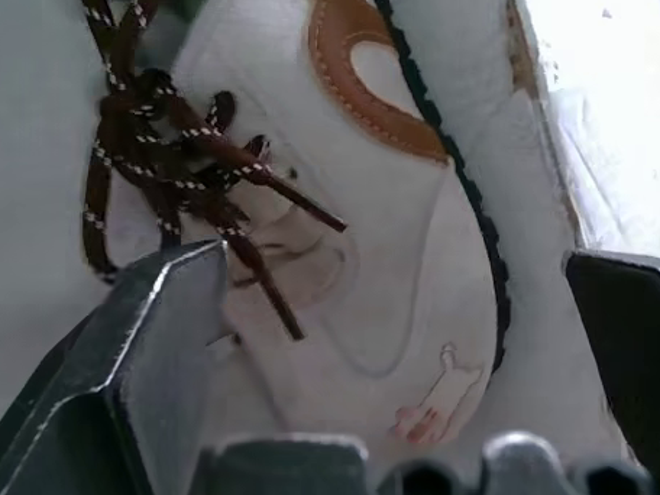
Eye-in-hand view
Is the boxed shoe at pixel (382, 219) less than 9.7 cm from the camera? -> no
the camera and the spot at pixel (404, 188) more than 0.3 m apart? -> no
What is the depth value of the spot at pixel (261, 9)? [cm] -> Somewhere near 11.3 cm.
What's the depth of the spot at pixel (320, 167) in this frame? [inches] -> Estimated at 4.8 in.
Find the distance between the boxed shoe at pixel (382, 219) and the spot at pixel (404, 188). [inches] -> About 0.3 in.
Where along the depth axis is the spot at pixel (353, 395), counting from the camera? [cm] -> The spot at pixel (353, 395) sits about 13.4 cm away.
